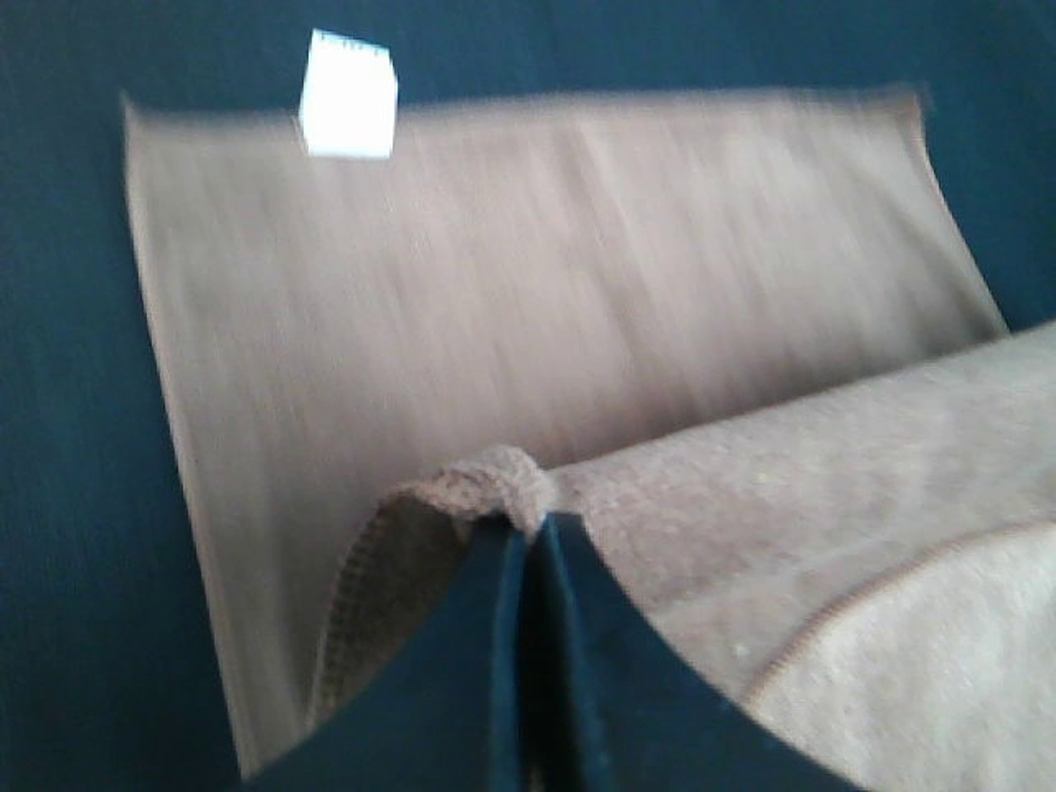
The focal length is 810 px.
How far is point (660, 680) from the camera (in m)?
0.076
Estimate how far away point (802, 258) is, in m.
0.324
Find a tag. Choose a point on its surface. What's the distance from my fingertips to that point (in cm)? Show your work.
Where the fingertips would meet: pixel (524, 573), depth ≈ 12.1 cm
Tag: pixel (348, 71), depth ≈ 28.3 cm
Forward = object depth - fingertip depth = 28.3 - 12.1 = 16.2 cm
Right of the fingertips ≈ -6.1 cm
Down from the fingertips ≈ -13.1 cm
Total distance = sqrt(forward^2 + right^2 + down^2) = sqrt(16.2^2 + (-6.1)^2 + (-13.1)^2) = 21.7 cm
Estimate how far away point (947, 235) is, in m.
0.358
